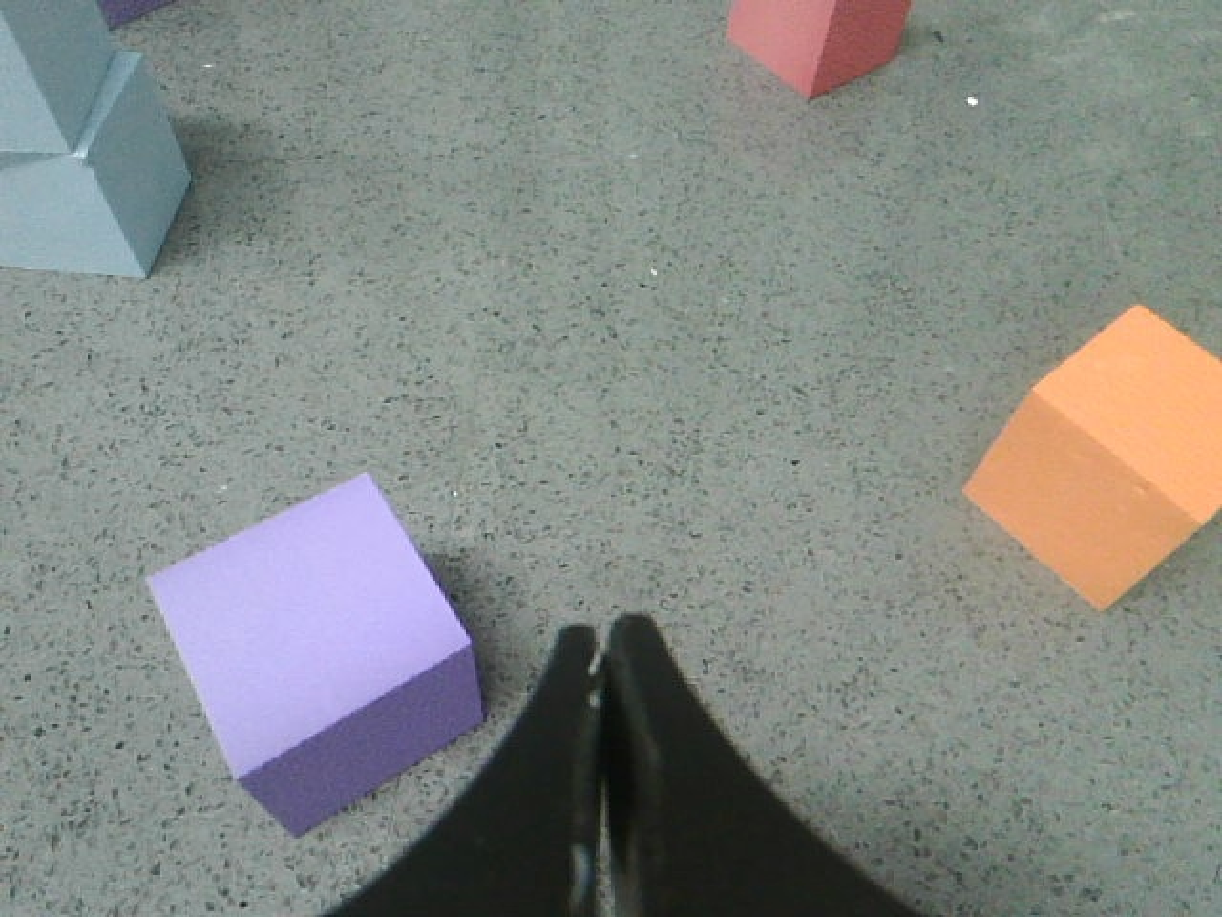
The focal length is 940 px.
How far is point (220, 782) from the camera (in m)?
0.27
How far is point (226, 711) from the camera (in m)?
0.22
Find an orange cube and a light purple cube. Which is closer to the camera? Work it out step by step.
Orange cube: at (1108, 459), depth: about 28.2 cm
Light purple cube: at (316, 648), depth: about 23.3 cm
Depths: 23.3 < 28.2
Answer: light purple cube
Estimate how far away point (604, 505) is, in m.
0.33
